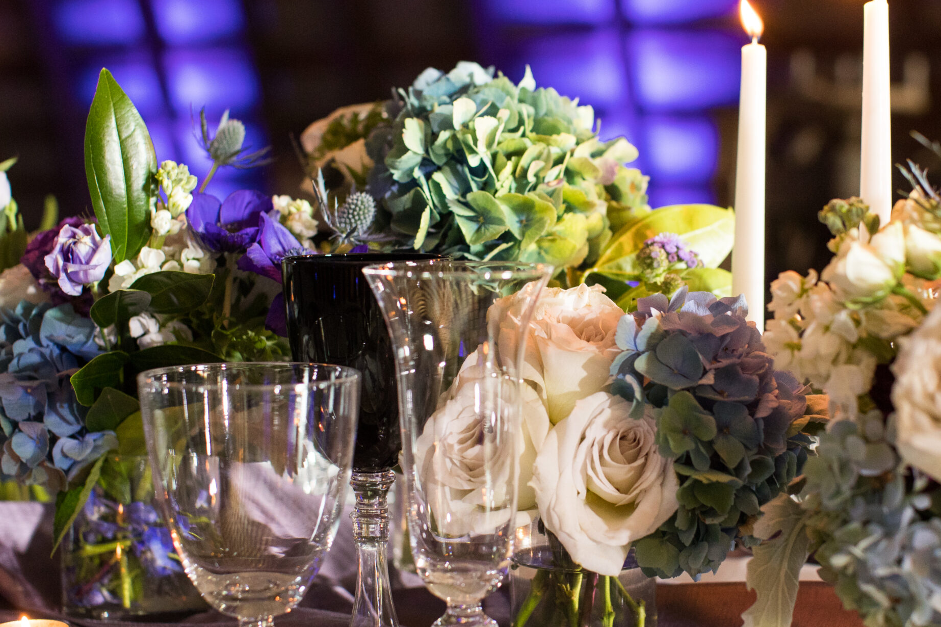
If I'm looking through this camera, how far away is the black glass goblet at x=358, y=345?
33.9 in.

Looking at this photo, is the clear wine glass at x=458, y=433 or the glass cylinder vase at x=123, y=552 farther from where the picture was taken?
The glass cylinder vase.

